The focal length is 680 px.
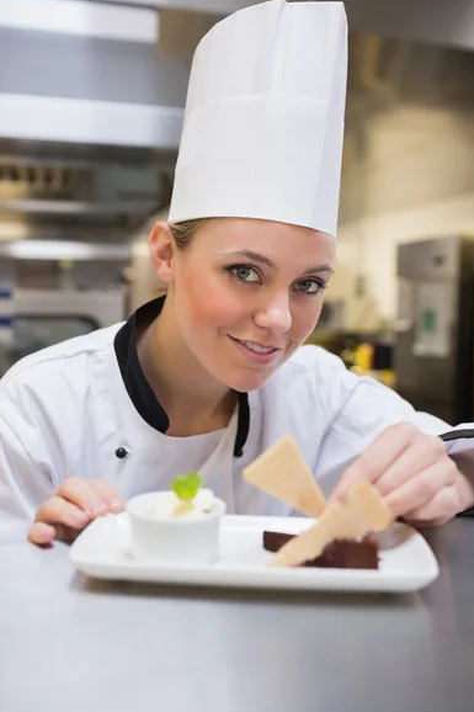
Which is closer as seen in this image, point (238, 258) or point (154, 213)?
point (238, 258)

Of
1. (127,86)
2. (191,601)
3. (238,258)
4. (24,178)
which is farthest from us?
(24,178)

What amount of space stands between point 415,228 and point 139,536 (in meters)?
3.33

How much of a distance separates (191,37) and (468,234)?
6.78 feet

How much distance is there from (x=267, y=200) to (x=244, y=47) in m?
0.23

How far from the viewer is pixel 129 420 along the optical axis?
1012 millimetres

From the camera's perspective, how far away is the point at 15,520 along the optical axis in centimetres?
92

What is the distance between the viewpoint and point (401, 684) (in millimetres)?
400

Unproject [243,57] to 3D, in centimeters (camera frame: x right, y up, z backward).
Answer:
(1, 40, -90)

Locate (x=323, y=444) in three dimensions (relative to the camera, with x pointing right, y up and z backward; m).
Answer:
(0.15, -0.15, -1.18)

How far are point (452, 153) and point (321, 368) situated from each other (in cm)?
234

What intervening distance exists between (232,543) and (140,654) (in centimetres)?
25

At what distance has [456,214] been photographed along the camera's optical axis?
3.28 metres

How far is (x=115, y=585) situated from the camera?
547 mm

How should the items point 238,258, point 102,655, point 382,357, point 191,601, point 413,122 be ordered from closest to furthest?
1. point 102,655
2. point 191,601
3. point 238,258
4. point 413,122
5. point 382,357

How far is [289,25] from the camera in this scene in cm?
89

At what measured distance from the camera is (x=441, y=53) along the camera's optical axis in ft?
4.61

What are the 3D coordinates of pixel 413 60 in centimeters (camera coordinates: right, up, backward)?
(37, 62, -144)

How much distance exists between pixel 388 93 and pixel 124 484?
4.41ft

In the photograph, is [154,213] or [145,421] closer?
[145,421]

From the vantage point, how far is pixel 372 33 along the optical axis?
1.30m

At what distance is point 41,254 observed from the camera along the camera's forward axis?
7.24 ft

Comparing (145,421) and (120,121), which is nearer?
(145,421)
